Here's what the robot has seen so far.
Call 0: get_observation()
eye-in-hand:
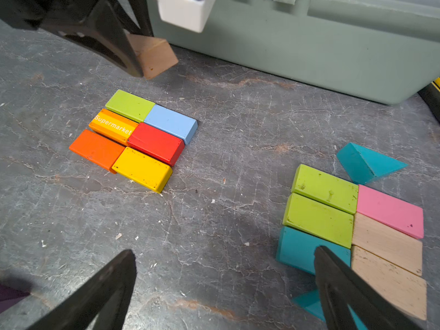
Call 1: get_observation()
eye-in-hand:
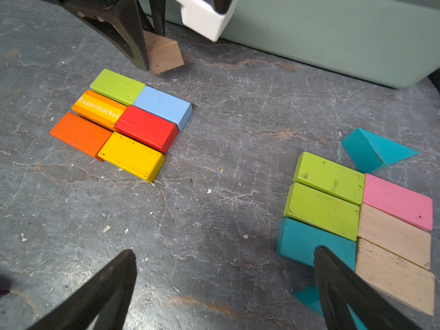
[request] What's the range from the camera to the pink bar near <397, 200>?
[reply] 16.9 centimeters
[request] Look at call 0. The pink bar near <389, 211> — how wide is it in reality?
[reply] 2.9 centimeters
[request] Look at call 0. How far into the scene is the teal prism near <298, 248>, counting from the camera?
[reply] 16.8 centimeters
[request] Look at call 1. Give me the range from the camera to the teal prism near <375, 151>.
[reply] 17.2 centimeters
